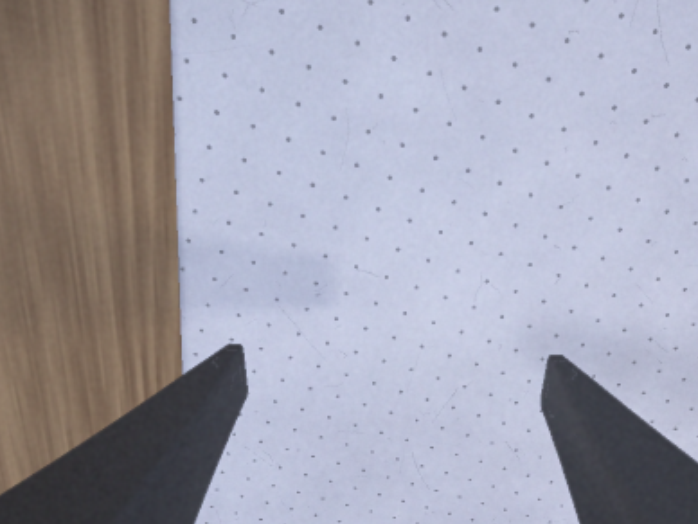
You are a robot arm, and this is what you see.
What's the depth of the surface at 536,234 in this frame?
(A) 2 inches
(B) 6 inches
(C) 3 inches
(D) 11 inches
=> B
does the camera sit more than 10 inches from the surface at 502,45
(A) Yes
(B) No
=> B
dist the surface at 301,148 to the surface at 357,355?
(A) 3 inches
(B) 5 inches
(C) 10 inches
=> A
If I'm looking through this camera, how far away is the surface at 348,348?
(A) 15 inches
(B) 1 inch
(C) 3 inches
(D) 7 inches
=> D
